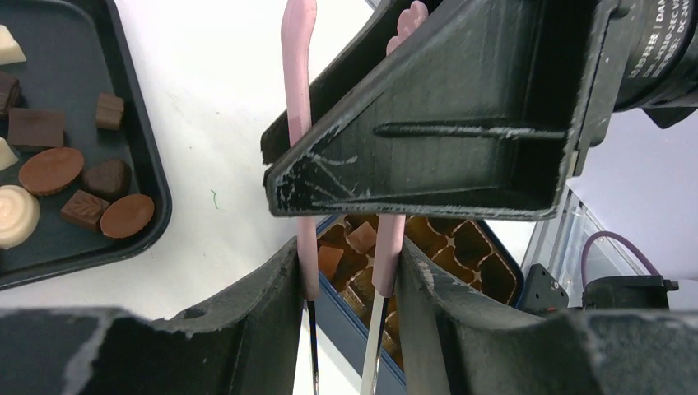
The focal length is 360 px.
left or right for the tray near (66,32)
left
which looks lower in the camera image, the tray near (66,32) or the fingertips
the fingertips
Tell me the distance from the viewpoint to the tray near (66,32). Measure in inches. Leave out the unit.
11.0
